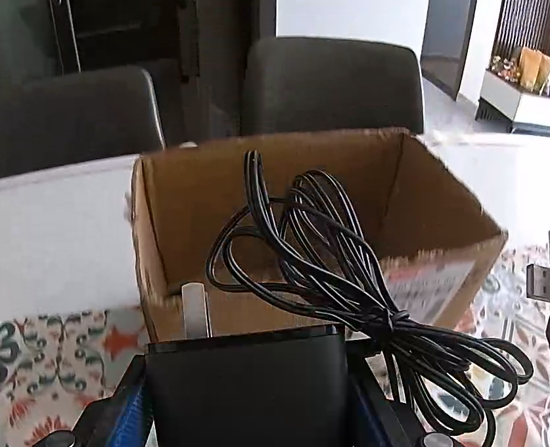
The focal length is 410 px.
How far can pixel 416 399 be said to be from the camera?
104mm

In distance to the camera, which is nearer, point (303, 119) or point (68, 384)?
point (68, 384)

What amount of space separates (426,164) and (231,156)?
16.2 cm

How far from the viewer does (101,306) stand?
0.37 metres

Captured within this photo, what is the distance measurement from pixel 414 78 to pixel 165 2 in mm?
2651

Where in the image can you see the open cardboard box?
(444,244)

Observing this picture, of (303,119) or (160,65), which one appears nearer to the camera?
(303,119)

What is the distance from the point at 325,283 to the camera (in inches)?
4.51

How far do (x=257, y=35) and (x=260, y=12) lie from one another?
0.318 ft

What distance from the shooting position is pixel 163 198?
0.32 meters

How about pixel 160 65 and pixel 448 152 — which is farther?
pixel 160 65

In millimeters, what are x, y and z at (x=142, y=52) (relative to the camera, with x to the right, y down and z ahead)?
(-1030, -1399, 2928)

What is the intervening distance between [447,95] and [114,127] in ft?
9.92

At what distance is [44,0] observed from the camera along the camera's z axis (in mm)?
1095

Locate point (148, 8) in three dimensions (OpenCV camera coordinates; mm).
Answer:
(-948, -1704, 2728)

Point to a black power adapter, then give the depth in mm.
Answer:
(250,402), 93 mm

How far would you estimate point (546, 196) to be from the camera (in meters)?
0.57

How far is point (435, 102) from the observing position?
9.289 ft

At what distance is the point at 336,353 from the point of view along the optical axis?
0.10 metres
